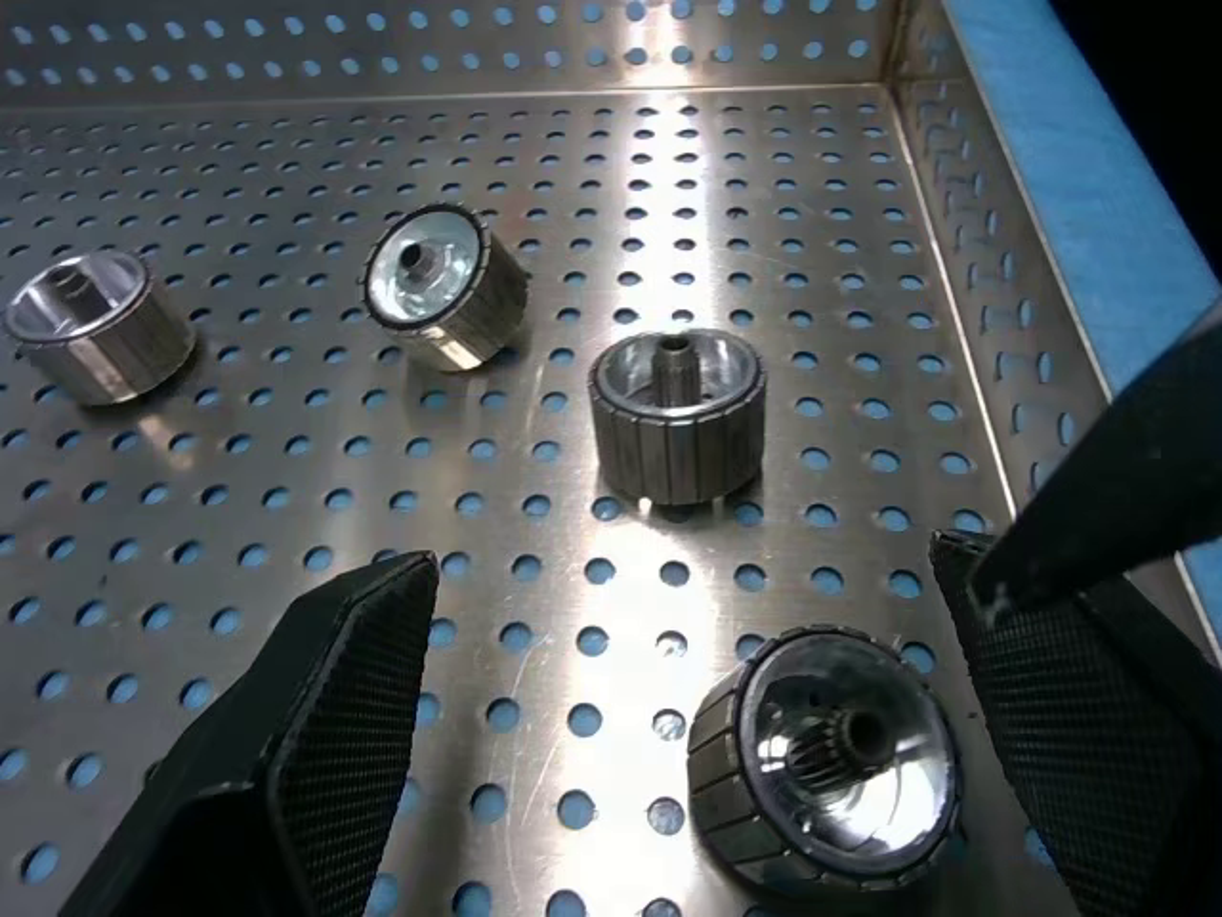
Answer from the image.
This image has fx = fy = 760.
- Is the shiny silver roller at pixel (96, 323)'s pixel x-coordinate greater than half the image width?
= no
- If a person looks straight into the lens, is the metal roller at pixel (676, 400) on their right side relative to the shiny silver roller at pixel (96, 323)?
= no
